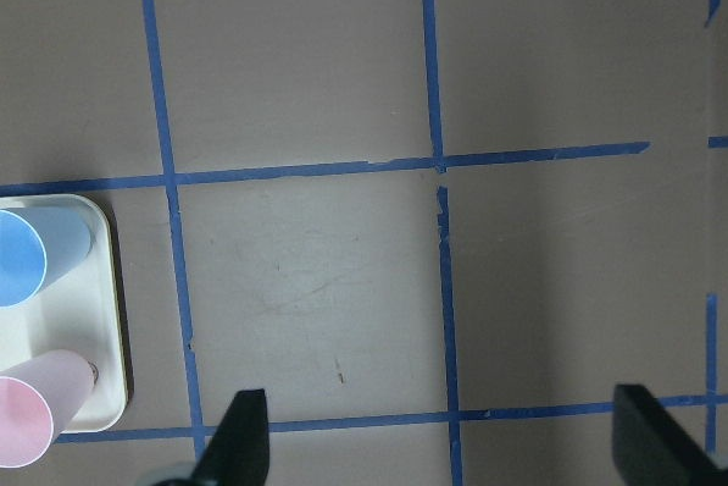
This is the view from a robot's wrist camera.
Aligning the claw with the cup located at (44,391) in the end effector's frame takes 29.2 cm left and 13.0 cm down.
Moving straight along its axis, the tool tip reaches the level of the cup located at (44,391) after 27.2 cm.
